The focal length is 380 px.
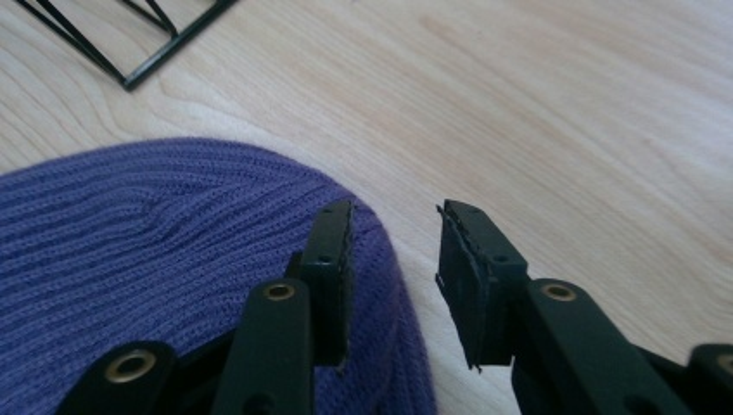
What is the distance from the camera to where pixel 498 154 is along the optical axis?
162mm

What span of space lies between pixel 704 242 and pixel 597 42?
0.102 m

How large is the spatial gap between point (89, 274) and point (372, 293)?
3.66 inches

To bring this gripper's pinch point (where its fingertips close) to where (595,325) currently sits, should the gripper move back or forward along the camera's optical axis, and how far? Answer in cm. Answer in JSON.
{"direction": "back", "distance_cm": 5.3}

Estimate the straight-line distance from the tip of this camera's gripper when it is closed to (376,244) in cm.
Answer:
1.3

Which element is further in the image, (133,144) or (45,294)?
(133,144)

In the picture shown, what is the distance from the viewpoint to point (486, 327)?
0.244ft

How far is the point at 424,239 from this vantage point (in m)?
0.150

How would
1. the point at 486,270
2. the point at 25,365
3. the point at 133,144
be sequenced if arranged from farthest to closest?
the point at 133,144, the point at 25,365, the point at 486,270

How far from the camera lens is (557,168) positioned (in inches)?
6.28

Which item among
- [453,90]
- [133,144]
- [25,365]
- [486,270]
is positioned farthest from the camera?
[453,90]

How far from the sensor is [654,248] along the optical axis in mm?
148

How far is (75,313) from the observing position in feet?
0.372

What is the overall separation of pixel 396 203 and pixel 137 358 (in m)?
0.112

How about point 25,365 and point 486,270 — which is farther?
point 25,365

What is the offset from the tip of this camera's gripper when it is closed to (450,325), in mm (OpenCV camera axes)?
(22, 38, 27)

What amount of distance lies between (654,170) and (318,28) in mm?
165

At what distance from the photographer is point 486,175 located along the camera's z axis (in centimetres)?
15.9

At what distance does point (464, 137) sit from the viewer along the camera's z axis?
0.540ft

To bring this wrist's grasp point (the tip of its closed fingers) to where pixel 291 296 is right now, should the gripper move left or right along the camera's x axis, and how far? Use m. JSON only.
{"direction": "left", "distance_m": 0.022}

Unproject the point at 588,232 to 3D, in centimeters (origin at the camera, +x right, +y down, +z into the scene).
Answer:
(9.0, 1.0, 15.1)

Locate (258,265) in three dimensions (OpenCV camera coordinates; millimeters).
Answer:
(-36, 19, 125)

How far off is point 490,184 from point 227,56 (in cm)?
13.6

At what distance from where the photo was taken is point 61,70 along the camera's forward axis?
0.177 m

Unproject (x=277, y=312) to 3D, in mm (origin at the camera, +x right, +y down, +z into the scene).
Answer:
(-15, 18, 64)

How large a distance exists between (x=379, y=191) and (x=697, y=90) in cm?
15.5
